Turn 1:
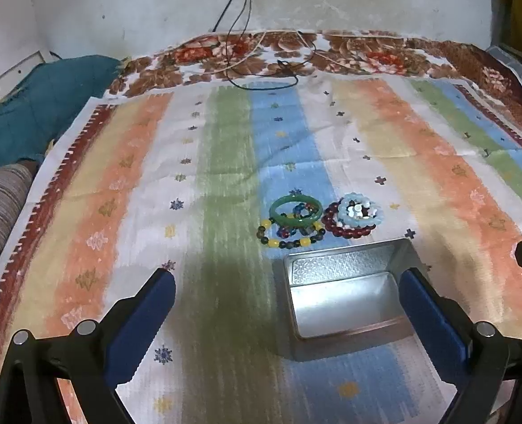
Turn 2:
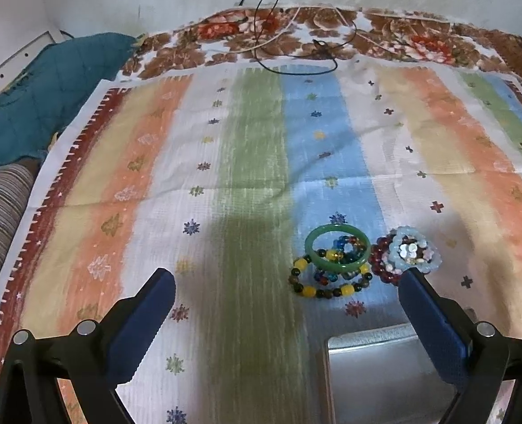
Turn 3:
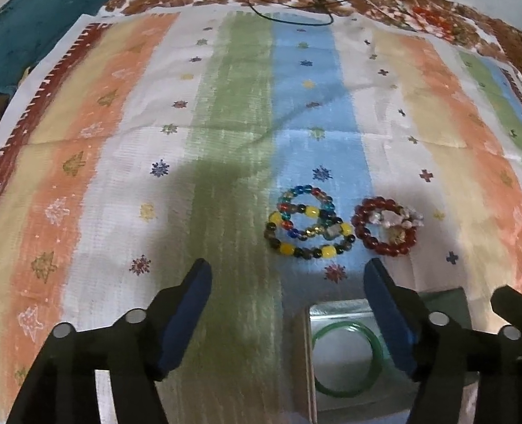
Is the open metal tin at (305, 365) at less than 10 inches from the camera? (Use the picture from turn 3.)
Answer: yes
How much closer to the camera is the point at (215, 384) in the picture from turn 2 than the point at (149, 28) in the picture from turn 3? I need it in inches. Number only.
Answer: 9.4
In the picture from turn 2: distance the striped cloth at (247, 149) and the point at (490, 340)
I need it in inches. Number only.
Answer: 16.2
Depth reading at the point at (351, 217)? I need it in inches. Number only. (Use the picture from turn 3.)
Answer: 11.2
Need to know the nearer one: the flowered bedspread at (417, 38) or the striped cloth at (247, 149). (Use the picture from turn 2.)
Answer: striped cloth
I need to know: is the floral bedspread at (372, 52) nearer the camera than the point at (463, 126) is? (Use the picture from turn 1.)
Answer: no
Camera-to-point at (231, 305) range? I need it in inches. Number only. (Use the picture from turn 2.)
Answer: 11.1
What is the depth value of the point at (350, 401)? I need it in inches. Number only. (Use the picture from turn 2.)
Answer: 8.1
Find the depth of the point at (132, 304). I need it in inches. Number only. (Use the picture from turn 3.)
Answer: 8.9
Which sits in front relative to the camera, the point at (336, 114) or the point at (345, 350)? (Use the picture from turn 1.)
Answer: point at (345, 350)
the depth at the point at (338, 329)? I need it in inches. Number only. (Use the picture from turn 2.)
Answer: 10.1
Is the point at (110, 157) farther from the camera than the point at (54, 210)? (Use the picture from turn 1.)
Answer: yes
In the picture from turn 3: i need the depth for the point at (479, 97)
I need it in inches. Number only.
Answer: 16.8
